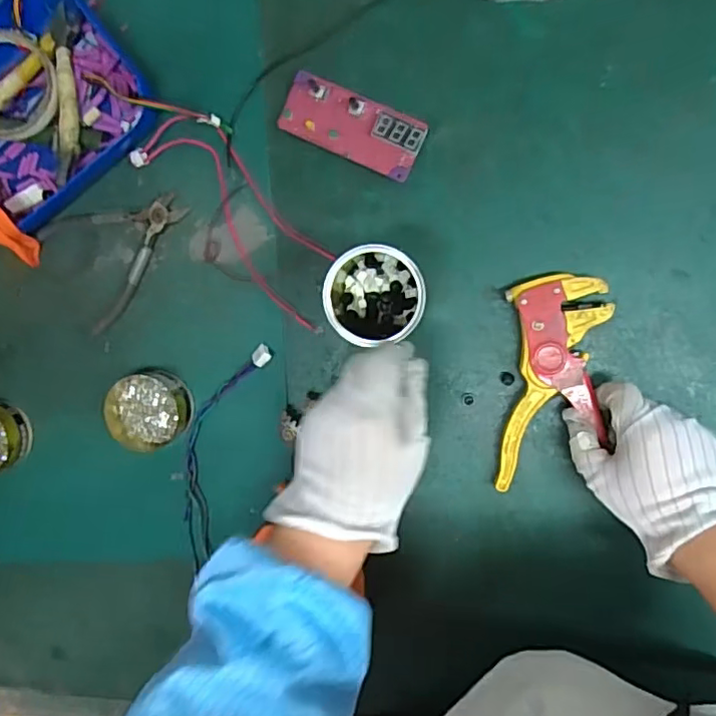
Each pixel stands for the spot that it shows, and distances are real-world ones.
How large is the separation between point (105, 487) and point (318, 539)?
31.5 cm

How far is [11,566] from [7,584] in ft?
0.064

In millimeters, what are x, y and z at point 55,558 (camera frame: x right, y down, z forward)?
(-284, 188, 571)

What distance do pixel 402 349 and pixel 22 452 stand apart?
382 mm

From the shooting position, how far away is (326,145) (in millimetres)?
487

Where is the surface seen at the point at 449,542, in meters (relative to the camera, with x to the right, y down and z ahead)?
(0.077, 0.154, 0.508)

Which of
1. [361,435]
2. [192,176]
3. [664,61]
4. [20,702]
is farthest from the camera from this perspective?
[20,702]

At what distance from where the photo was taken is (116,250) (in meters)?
0.535

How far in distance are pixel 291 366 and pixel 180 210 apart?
0.542 feet

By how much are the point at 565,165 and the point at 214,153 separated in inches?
11.22

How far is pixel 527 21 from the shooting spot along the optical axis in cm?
45.9

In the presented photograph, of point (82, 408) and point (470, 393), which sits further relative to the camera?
point (82, 408)

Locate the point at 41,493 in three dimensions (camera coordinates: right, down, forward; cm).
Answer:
(-29.6, 12.7, 56.9)

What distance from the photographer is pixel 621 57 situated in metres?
0.457

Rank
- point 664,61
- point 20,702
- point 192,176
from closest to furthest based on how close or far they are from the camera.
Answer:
point 664,61 → point 192,176 → point 20,702

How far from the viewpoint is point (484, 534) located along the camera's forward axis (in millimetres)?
504

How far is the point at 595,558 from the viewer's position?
0.477 metres

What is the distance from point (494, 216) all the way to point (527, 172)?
0.134 feet

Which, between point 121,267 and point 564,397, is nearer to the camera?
point 564,397

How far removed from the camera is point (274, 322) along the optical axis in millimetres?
514

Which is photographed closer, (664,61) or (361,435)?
(361,435)

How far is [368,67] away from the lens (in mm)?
486

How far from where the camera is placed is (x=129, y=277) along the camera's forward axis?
1.729ft
